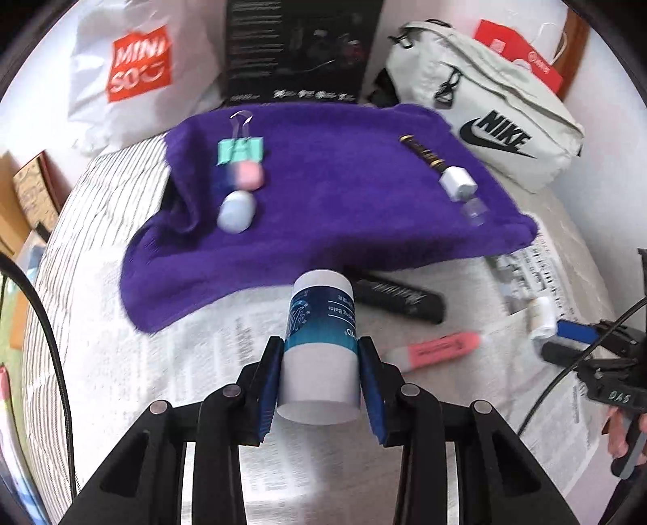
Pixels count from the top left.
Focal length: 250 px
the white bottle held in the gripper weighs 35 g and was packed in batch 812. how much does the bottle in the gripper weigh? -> the bottle weighs 35 g.
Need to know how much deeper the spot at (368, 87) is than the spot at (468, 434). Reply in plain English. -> The spot at (368, 87) is farther by 307 mm.
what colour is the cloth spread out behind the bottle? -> the cloth is purple.
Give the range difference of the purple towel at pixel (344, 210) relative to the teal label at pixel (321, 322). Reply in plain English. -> 97 mm more distance.
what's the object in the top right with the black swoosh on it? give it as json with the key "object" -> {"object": "nike bag"}
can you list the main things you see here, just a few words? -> bottle, towel, binder clip, markers, newspaper, nike bag, miniso bag, grippers
